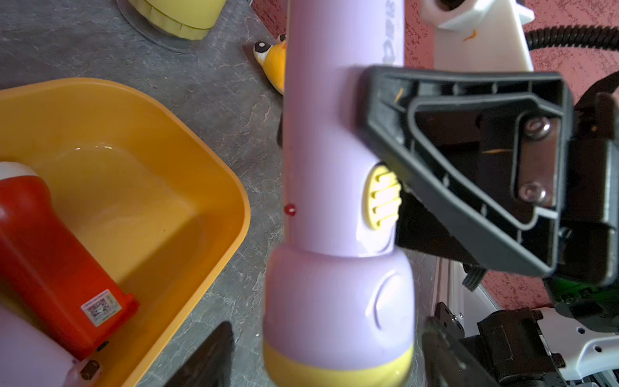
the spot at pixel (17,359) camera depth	14.3 cm.
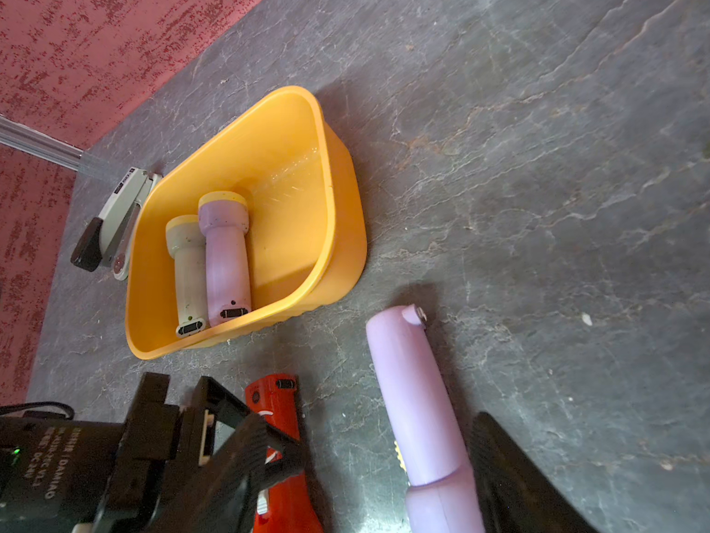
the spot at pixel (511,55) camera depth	21.5 cm.
